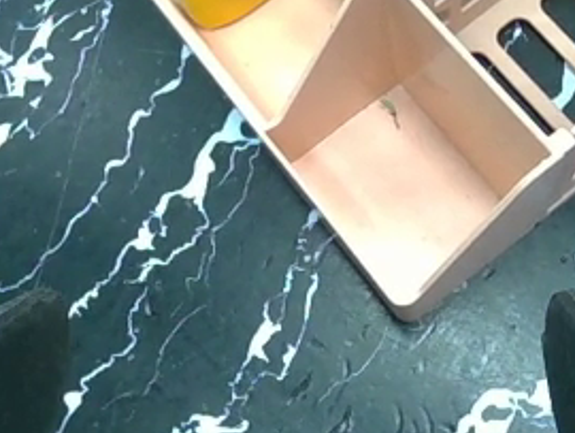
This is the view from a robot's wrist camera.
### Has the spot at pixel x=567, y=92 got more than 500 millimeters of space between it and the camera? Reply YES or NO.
NO

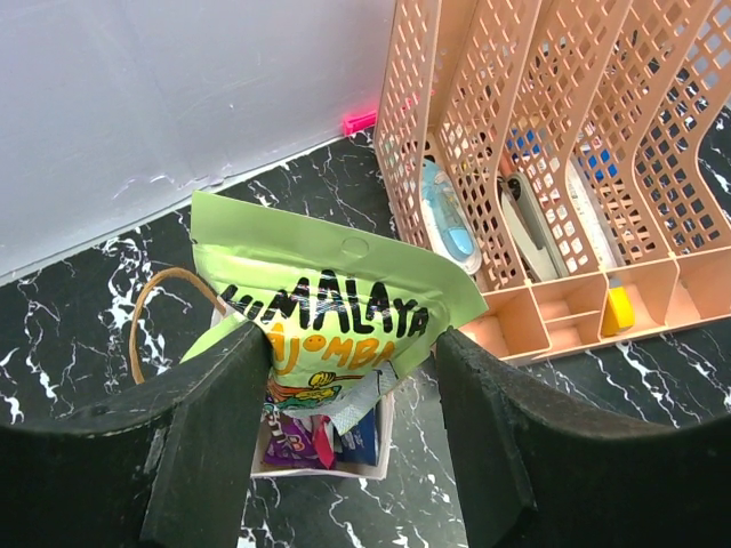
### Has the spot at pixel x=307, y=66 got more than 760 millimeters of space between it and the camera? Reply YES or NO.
NO

